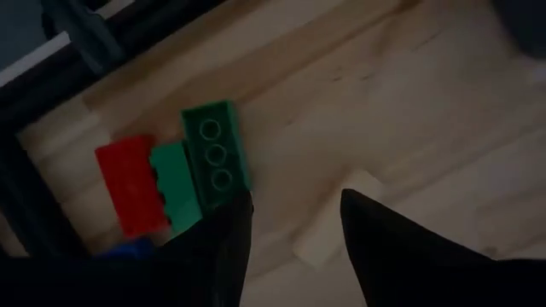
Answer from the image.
[request] If this photo were flipped vertically, would the small red block seen at (122,157) appear on the right or left side of the gripper?
[reply] Left.
[request] A puck slides from the green brick seen at (167,159) horizontally toward the right border of the image. Will it go over the image's central vertical line?
[reply] Yes.
[request] Suppose the image is cut in two down the middle and only the left piece is saved. Is the small red block seen at (122,157) in the saved piece?
[reply] Yes.
